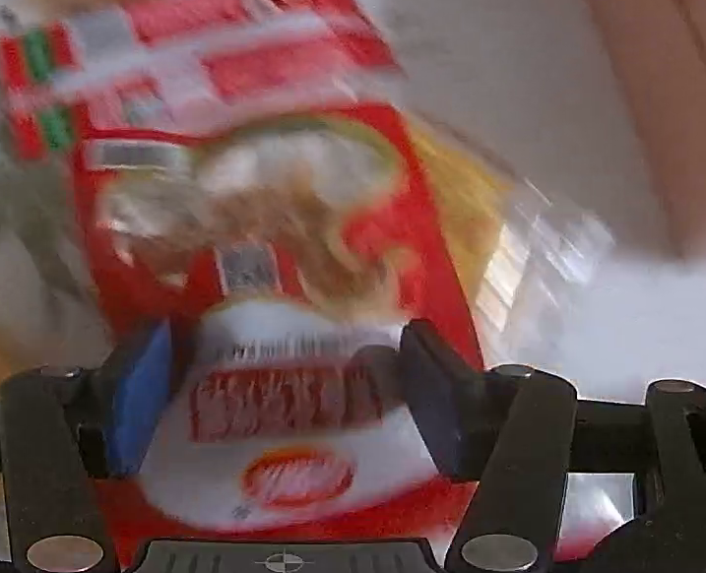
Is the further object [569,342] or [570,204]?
[570,204]

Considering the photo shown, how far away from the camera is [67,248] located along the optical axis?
212 millimetres

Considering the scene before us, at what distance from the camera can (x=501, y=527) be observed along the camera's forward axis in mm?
71

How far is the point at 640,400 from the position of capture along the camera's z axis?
0.706 feet

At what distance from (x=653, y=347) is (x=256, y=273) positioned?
141 mm

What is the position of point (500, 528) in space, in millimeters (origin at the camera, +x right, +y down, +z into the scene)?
(15, 25, 71)

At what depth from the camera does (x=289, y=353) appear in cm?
14.3

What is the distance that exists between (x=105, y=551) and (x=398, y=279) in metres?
0.100

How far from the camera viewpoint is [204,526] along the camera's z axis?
0.436 ft

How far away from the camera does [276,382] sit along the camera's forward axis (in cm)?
14.1

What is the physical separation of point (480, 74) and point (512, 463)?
0.704ft

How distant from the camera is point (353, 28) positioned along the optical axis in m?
0.266

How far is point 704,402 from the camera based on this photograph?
3.62 inches

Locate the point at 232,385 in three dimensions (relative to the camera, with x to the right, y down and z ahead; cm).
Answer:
(-2.3, 1.9, 14.0)

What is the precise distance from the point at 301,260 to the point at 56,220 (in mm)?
103

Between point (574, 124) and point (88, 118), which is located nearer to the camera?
point (88, 118)

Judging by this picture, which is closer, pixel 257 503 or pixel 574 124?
pixel 257 503
